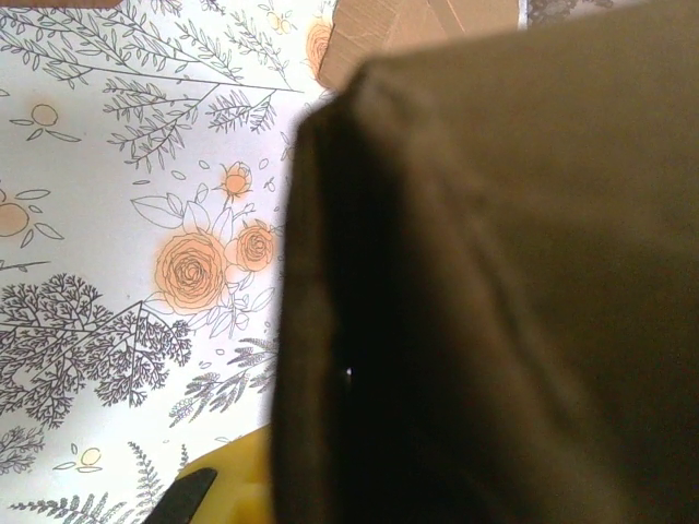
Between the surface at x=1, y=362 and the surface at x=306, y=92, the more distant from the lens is the surface at x=306, y=92.
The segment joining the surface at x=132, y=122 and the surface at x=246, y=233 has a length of 7.9 cm.
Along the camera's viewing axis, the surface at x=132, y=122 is 18.8 cm out.
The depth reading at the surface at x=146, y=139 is 19.3 cm.
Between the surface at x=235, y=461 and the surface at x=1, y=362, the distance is 14.2 cm.
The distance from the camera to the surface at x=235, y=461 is 6.6 cm.
